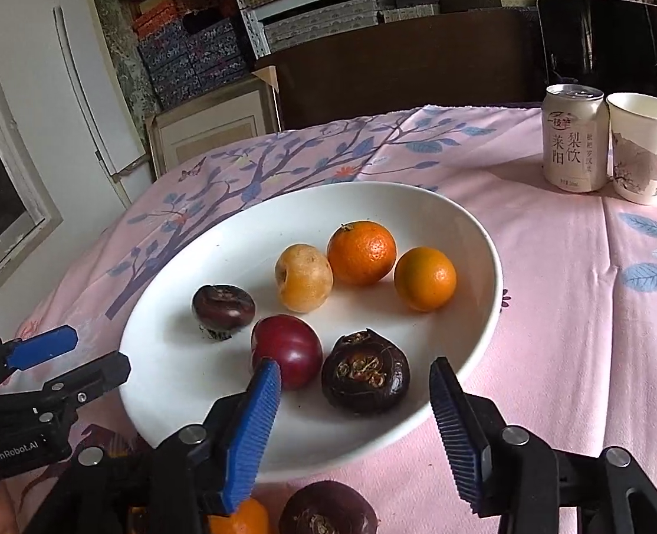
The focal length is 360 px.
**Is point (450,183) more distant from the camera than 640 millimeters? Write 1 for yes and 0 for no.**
0

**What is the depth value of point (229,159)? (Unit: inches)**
It's roughly 22.9 inches from the lens.

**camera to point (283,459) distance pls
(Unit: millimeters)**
Estimated at 154 millimeters.

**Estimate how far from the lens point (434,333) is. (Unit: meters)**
I'd say 0.195 meters.

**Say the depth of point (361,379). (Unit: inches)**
Roughly 6.4 inches from the viewpoint.

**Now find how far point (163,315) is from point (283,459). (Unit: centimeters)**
The distance is about 16.3 centimeters.

